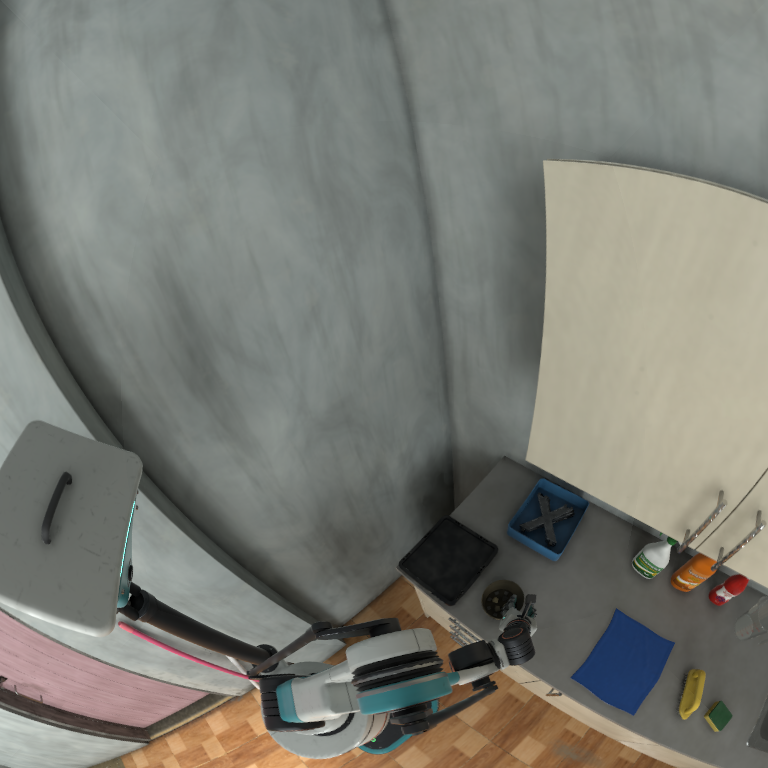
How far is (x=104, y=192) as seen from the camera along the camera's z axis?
1.262ft

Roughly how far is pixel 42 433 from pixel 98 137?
1.700 ft

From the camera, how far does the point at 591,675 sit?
549mm

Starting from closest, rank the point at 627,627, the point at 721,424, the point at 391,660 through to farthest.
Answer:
the point at 391,660
the point at 721,424
the point at 627,627

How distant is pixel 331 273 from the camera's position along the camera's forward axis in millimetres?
799

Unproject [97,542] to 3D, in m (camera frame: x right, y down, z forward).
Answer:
(-0.318, 0.176, 0.244)

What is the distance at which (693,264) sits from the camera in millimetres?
258

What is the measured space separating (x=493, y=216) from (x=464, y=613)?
1.136 meters

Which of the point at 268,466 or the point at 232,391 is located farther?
the point at 268,466

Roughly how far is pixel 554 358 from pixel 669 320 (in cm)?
21.1

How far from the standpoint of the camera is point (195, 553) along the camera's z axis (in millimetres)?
665

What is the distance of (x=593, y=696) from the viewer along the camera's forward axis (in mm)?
496

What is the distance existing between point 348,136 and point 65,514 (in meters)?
0.916

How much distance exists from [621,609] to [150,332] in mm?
1443

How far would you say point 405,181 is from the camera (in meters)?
0.833

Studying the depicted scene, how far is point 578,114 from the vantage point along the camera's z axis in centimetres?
45.2

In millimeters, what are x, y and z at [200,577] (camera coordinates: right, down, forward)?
(-489, 516, 694)

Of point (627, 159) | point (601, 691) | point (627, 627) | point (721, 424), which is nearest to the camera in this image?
point (721, 424)

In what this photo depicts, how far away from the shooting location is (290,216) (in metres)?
0.668

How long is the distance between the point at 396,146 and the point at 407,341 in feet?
1.998

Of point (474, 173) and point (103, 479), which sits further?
point (474, 173)

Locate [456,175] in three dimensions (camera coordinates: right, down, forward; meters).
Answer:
(0.198, -0.570, 0.778)
